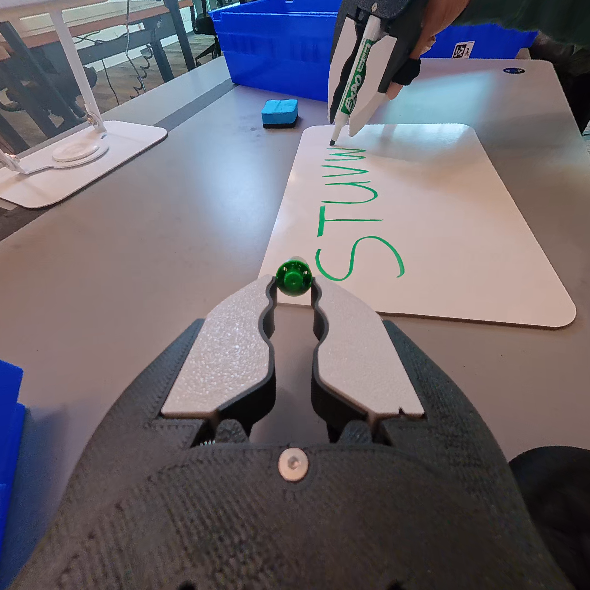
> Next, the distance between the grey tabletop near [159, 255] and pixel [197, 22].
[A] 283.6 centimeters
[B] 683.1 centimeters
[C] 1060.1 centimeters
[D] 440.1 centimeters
[D]
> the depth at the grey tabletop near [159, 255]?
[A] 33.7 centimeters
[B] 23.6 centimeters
[B]
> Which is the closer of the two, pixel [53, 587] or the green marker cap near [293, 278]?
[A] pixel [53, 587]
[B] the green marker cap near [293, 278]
[A]
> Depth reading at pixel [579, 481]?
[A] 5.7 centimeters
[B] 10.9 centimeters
[B]
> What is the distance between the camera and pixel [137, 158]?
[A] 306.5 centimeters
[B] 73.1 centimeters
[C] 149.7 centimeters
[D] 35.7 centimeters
[D]
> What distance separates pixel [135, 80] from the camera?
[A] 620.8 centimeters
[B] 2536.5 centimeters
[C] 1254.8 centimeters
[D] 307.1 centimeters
[D]
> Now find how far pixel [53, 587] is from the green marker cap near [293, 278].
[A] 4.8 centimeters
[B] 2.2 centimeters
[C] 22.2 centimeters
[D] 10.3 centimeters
[D]
